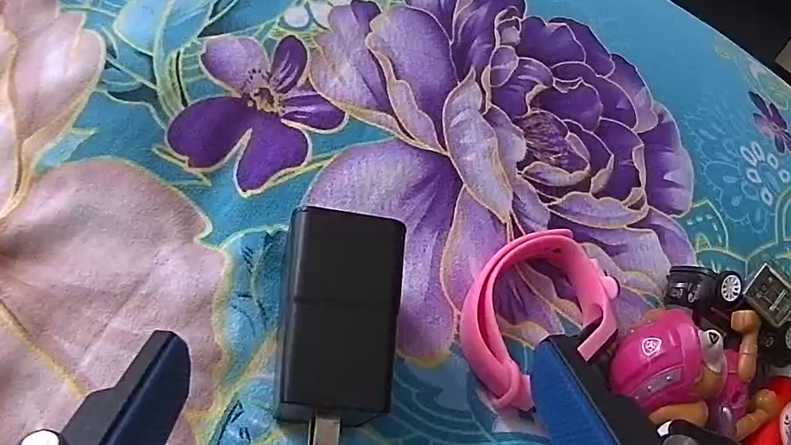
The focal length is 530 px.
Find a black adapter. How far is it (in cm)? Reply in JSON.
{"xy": [344, 261], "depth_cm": 12.9}
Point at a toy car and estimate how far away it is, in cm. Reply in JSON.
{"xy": [710, 296], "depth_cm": 15.8}
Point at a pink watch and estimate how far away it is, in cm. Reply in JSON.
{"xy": [496, 369], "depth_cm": 14.3}
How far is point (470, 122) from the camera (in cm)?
21.4
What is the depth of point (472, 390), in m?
0.154
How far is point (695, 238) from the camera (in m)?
0.204
